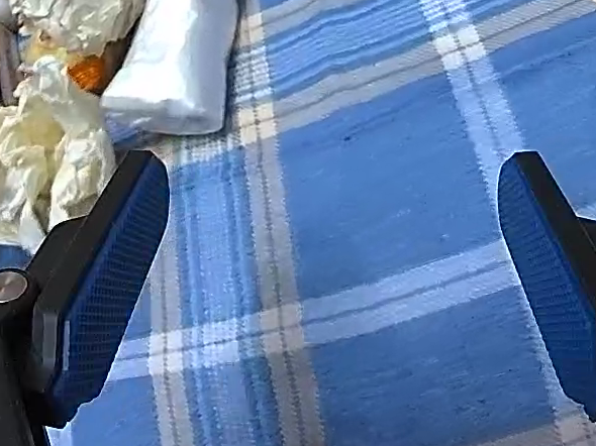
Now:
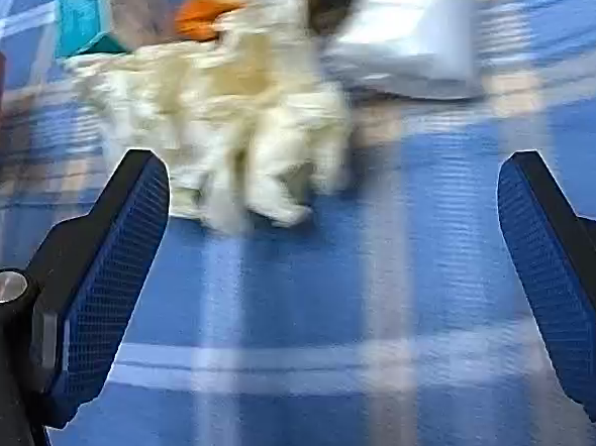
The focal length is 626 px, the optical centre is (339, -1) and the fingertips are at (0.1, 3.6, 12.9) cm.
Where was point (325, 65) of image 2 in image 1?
[103, 115]
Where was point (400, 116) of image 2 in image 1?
[174, 151]
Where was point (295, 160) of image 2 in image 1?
[80, 193]
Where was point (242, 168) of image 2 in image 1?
[48, 202]
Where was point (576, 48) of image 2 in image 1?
[308, 80]
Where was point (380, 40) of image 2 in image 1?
[134, 91]
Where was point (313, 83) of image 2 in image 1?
[85, 131]
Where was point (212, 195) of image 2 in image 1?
[22, 225]
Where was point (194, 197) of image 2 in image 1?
[13, 227]
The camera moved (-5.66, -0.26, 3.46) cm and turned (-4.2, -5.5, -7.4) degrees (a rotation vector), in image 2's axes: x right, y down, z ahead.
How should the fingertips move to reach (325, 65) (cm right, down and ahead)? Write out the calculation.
Match in image 1: (103, 115)
Lens distortion: too large to triangulate
Depth by eye: about 15.7 cm
Right of the camera = (x - centre x) * depth / focal length = (325 - 339) * 15.7 / 626 = -0.4 cm
Down from the camera = (y - centre y) * depth / focal length = (65 - (-1)) * 15.7 / 626 = 1.7 cm
Offset = (right, down, depth) - fingertips = (-0.4, 1.7, 15.7) - (0.1, 3.6, 12.9) = (-0.5, -1.9, 2.8) cm
Between the fingers? no
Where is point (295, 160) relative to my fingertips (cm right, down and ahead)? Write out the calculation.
Match in image 1: (80, 193)
Lens distortion: too large to triangulate
Depth by eye: about 14.4 cm
Right of the camera = (x - centre x) * depth / focal length = (295 - 339) * 14.4 / 626 = -1.0 cm
Down from the camera = (y - centre y) * depth / focal length = (160 - (-1)) * 14.4 / 626 = 3.7 cm
Offset = (right, down, depth) - fingertips = (-1.0, 3.7, 14.4) - (0.1, 3.6, 12.9) = (-1.1, 0.1, 1.5) cm
Between the fingers? maybe
